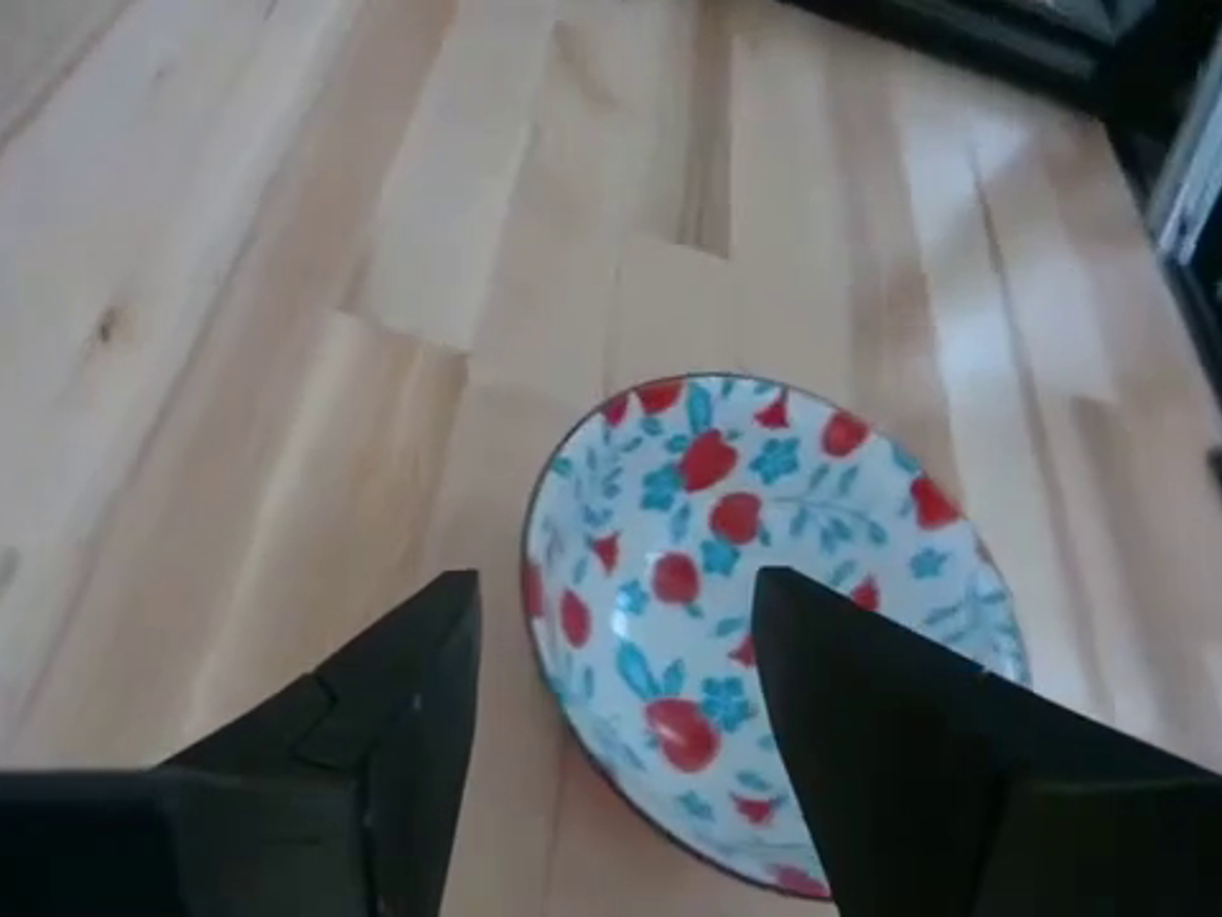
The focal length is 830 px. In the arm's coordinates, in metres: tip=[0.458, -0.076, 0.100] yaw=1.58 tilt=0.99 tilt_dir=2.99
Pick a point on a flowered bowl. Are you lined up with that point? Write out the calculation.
Flowered bowl: pixel (716, 480)
Where the gripper would land, going straight down: (486, 804)
Gap right in the image ~ 0.054 m
Gap up in the image ~ 0.080 m
Image right, in the arm's axes = (cos(yaw), sin(yaw)) = (cos(1.58), sin(1.58)) = (-0.009, 1.000)
Image up, in the arm's axes = (-sin(yaw), cos(yaw)) = (-1.000, -0.009)
Move = gap right * image right + gap up * image up = 0.054 * (-0.009, 1.000) + 0.080 * (-1.000, -0.009) = (-0.080, 0.053) m
Goal = tip + move = (0.458, -0.076) + (-0.080, 0.053) = (0.378, -0.023) m
Length of the move = sqrt((-0.080)**2 + 0.053**2) = 0.096 m
Lined up (within 0.02 m)? 0.096 >= 0.02, so no
